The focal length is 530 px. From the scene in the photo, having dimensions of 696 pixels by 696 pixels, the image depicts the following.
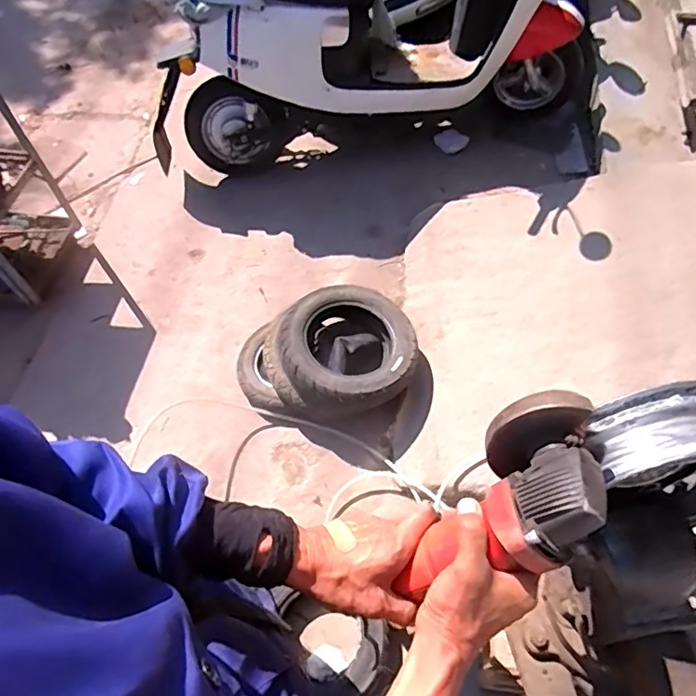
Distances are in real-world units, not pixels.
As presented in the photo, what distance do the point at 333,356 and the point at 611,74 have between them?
4.941 ft

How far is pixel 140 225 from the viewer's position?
2.015 metres

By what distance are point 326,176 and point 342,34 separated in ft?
1.659

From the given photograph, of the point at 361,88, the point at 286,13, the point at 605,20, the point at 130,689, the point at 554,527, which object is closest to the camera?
the point at 130,689

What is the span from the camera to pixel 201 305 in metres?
1.816

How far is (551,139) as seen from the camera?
1.999 m

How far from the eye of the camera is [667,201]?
148.3 cm

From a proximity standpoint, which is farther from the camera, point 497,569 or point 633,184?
point 633,184

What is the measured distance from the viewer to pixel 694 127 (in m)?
1.724

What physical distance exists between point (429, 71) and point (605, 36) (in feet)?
2.750

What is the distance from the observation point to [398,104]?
186.9cm

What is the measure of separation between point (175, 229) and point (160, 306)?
1.153 feet

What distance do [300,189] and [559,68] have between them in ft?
3.406

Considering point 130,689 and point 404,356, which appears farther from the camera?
point 404,356

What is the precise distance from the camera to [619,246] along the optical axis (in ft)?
4.938

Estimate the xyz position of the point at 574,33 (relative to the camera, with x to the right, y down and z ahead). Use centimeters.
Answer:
(75.5, -105.0, 177.4)

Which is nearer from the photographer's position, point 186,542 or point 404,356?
point 186,542

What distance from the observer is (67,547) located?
314 mm

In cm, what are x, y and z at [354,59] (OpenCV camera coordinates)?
(2.0, -95.0, 174.9)

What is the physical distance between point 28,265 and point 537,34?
6.224 feet

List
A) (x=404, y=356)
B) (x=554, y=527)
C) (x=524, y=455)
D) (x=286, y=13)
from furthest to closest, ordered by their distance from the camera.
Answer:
(x=286, y=13) → (x=404, y=356) → (x=524, y=455) → (x=554, y=527)

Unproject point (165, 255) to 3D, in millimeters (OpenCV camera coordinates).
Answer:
(-662, -337, 1931)

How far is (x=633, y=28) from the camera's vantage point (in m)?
2.103
